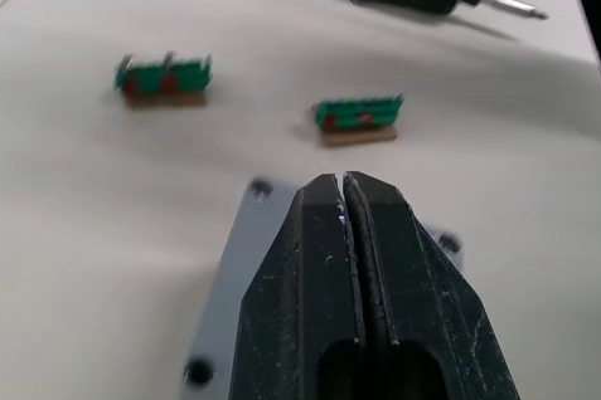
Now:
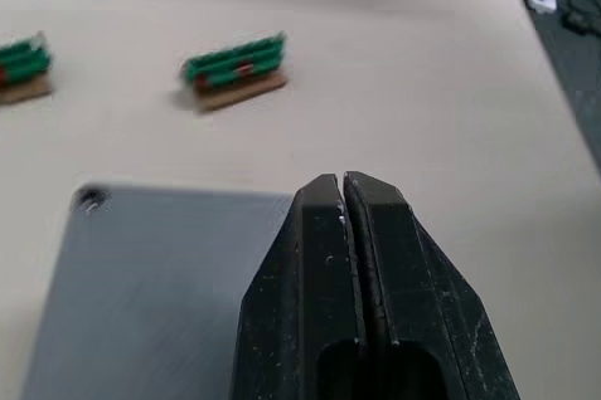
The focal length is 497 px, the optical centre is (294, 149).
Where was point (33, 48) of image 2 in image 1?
[201, 67]
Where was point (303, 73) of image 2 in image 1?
[413, 132]
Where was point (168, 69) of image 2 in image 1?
[299, 106]
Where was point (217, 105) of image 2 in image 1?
[338, 143]
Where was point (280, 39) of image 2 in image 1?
[399, 100]
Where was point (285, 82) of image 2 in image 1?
[396, 136]
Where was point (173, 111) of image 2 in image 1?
[300, 140]
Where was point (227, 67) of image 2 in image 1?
[353, 113]
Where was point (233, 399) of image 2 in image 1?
on the gripper
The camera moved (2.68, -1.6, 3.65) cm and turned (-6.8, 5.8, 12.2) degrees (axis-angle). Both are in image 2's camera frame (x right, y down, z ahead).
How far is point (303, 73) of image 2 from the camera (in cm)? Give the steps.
Match in image 1: (413, 132)
Lens distortion: small
With the camera's turn undone = (413, 132) rotated by (6.8, -5.8, -12.2) degrees = (350, 54)
Parallax in x = 350 - 303 = 47 px
Pixels from centre = 350 - 294 = 56 px
Depth = (focal length × move right - pixels from centre × move ahead) / parallax = (497 × 2.68 - 56 × 3.65) / 47 = (1331.96 - 204.4) / 47 = 1127.56 / 47 = 24.0 cm
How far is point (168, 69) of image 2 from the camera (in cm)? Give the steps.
Match in image 1: (299, 106)
Lens distortion: small
With the camera's turn undone = (299, 106) rotated by (6.8, -5.8, -12.2) degrees = (233, 51)
Parallax in x = 233 - 168 = 65 px
Pixels from centre = 233 - 294 = -61 px
Depth = (focal length × move right - pixels from centre × move ahead) / parallax = (497 × 2.68 - (-61) × 3.65) / 65 = (1331.96 - (-222.65)) / 65 = 1554.61 / 65 = 23.9 cm
